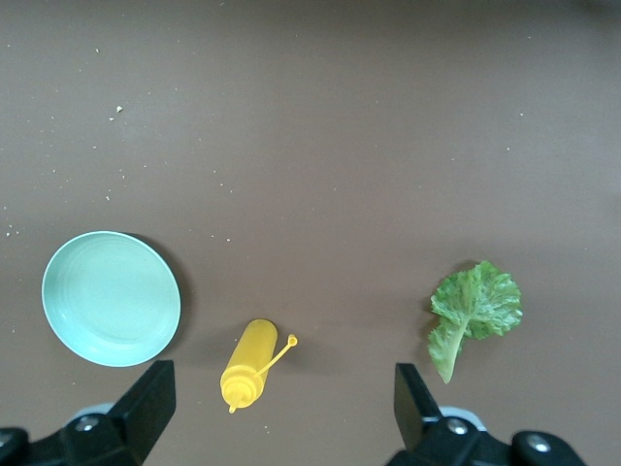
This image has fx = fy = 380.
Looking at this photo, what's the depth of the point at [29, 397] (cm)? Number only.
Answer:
58
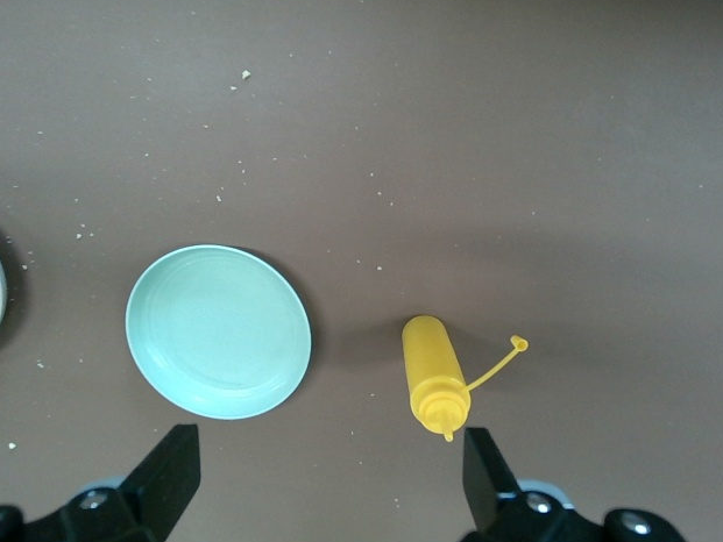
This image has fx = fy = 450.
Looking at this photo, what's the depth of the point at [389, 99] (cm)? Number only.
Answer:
43
